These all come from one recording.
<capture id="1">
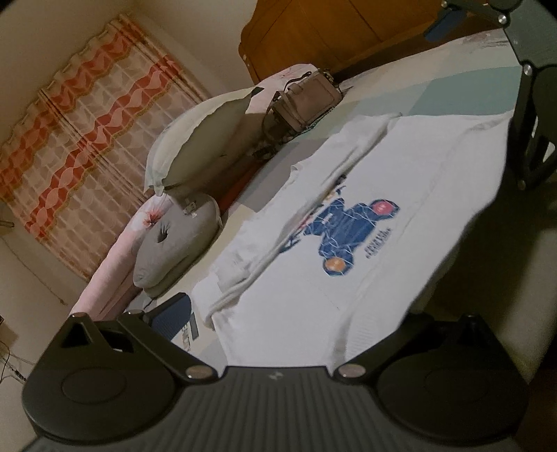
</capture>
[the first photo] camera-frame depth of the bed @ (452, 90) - 29.8 centimeters
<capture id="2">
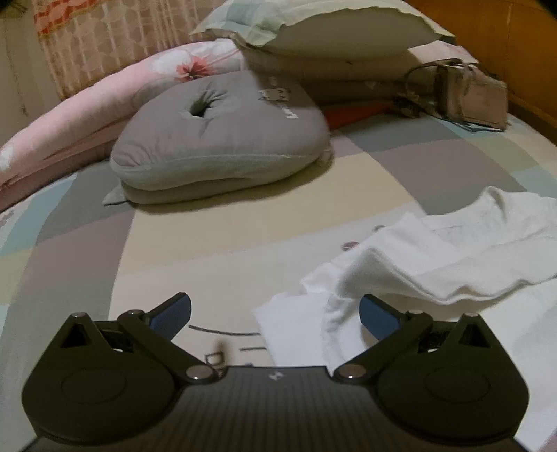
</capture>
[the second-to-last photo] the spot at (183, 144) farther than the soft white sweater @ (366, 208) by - 35.5 centimeters
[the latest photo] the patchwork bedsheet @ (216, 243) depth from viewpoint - 26.0 centimeters
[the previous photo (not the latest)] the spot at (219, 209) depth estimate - 67.1 centimeters
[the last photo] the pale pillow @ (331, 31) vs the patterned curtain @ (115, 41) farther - The patterned curtain
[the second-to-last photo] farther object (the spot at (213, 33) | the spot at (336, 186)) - The spot at (213, 33)
